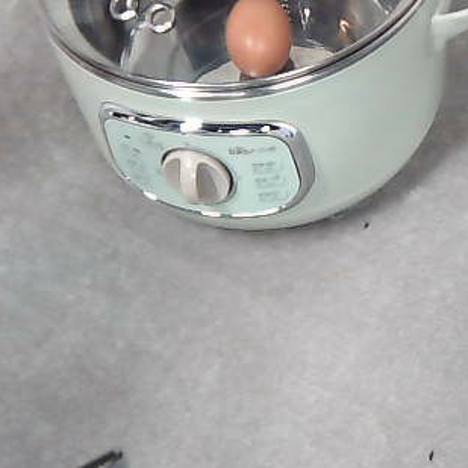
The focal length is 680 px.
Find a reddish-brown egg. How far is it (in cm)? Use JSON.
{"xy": [259, 34], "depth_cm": 42.5}
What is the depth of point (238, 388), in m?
0.419
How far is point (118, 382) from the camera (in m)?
0.427
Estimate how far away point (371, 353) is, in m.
0.423
